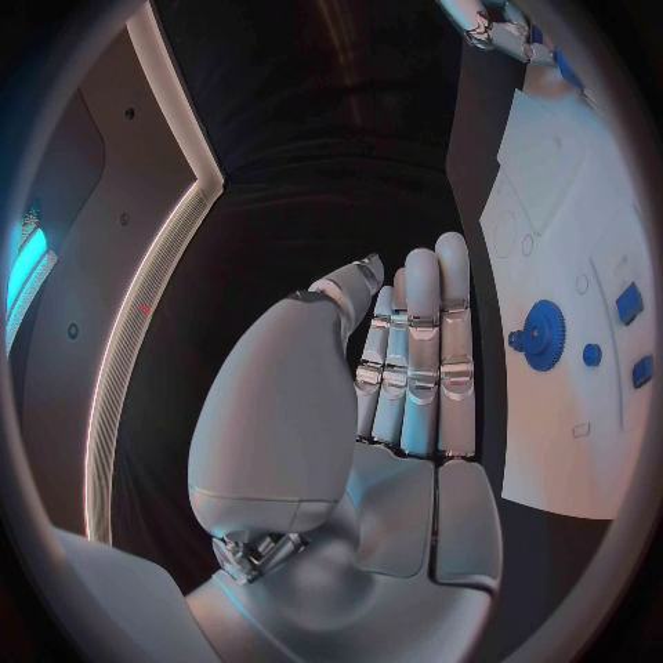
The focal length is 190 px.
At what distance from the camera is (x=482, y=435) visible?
22.5 cm

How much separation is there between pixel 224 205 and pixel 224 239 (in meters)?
0.387

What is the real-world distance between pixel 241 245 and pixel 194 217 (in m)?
0.663

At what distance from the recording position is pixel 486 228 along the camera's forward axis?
251 millimetres

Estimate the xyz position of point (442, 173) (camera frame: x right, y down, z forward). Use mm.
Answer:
(649, -754, 837)

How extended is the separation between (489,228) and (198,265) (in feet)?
4.432

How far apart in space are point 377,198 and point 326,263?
0.425m

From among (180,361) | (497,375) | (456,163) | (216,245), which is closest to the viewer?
(497,375)

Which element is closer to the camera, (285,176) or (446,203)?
(446,203)

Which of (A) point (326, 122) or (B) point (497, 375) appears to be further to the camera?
(A) point (326, 122)

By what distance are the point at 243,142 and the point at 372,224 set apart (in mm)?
1263

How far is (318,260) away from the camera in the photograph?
78.9cm

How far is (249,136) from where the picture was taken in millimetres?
1073

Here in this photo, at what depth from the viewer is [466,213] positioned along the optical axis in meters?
0.347

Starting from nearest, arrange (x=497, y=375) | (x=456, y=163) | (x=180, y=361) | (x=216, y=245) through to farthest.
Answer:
1. (x=497, y=375)
2. (x=456, y=163)
3. (x=180, y=361)
4. (x=216, y=245)

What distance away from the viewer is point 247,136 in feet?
3.524

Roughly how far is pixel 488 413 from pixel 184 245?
1.683 metres

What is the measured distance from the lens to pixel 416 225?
2.510 ft

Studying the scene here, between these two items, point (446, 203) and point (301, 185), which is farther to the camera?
point (301, 185)

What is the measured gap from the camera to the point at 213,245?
3.288 feet

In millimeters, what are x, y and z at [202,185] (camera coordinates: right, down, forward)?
(-1083, -974, 1142)

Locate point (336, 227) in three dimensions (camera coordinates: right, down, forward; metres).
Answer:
(0.016, -0.404, 0.841)

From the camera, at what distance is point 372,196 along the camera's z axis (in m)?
0.873
